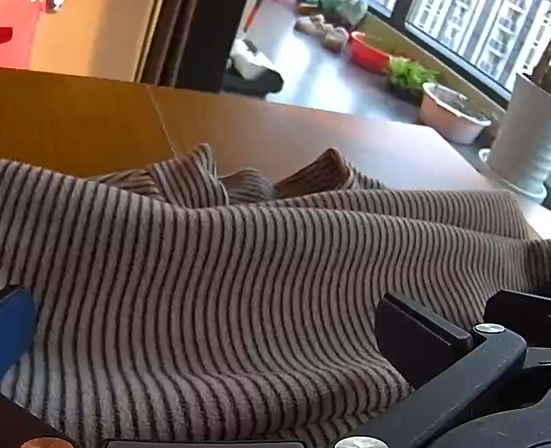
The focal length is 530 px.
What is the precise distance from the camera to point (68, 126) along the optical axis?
271mm

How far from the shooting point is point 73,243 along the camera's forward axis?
0.145 meters

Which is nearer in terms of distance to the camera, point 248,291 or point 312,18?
point 248,291

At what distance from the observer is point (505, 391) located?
0.088m

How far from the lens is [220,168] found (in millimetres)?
294

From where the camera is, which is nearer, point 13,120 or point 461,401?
point 461,401

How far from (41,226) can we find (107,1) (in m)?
0.697

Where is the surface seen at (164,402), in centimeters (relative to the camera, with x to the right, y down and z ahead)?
(-2.8, 4.7, 13.2)

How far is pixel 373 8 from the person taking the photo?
3.061 m

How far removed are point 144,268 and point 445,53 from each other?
272.7cm

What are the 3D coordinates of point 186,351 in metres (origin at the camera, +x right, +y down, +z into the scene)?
(-0.025, 0.037, 0.148)

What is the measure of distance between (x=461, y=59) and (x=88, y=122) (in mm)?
2630

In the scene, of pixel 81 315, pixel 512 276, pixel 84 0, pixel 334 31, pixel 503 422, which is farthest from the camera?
pixel 334 31

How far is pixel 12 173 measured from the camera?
14.6 centimetres

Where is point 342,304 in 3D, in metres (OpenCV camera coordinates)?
(0.023, 0.028, 0.180)

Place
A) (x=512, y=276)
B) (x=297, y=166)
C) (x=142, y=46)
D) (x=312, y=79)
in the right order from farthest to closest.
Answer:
(x=312, y=79) > (x=142, y=46) > (x=297, y=166) > (x=512, y=276)

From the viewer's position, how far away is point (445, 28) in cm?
265.7

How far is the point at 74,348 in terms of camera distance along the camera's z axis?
0.135m

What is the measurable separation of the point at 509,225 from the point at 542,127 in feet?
5.412

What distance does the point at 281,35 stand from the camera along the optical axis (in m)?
2.629

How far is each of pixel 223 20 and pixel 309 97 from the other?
2.415 feet

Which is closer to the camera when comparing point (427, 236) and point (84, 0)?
point (427, 236)

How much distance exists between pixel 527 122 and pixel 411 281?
1.749 metres
